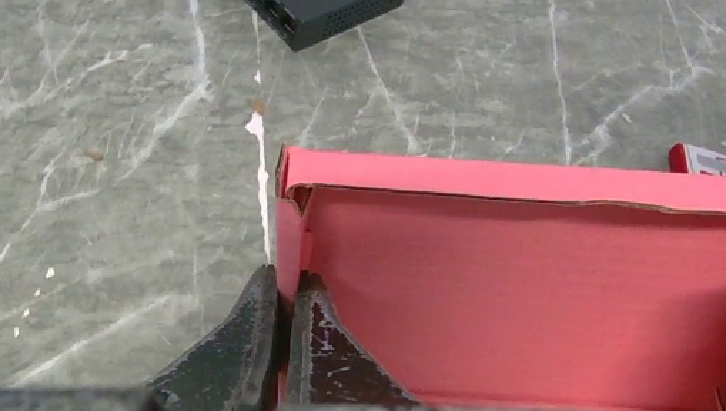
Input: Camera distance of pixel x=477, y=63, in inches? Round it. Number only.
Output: 17
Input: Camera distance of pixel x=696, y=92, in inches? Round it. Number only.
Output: 19
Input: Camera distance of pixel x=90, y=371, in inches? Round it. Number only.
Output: 10
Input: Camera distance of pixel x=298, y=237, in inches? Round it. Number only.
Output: 5
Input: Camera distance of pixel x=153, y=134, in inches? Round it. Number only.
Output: 13
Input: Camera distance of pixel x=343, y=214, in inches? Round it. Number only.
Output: 6
